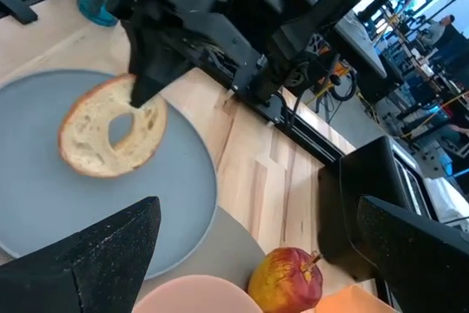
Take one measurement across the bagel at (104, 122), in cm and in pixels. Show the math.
True size ~ 8.9 cm
Opposite edges: (76, 102), (150, 157)
Apparent size = sqrt((150 - 76)**2 + (157 - 102)**2) = 92 px
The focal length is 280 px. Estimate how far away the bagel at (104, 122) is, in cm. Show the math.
Depth = focal length * true size / apparent size = 280 * 8.9 / 92 = 27.1 cm
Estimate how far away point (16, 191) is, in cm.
25.6
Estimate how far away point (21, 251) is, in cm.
23.4
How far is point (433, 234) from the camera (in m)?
0.072
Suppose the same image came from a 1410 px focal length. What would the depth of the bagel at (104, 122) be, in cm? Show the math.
Depth = focal length * true size / apparent size = 1410 * 8.9 / 92 = 136.4 cm
